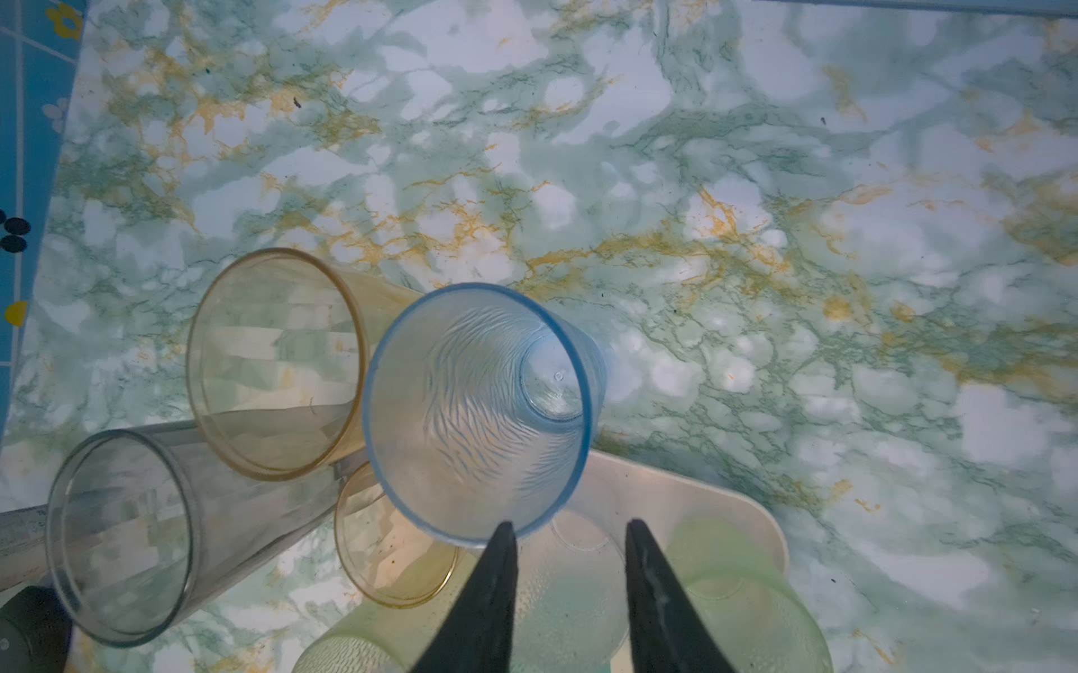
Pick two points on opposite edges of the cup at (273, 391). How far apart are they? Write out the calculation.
Actual size ≈ 8.4 cm
Edges: (242, 472), (324, 262)
Size in pixels = sqrt((324 - 242)^2 + (472 - 262)^2) = 225 px
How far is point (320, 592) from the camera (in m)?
0.298
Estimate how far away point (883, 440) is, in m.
0.225
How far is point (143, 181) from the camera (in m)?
0.348
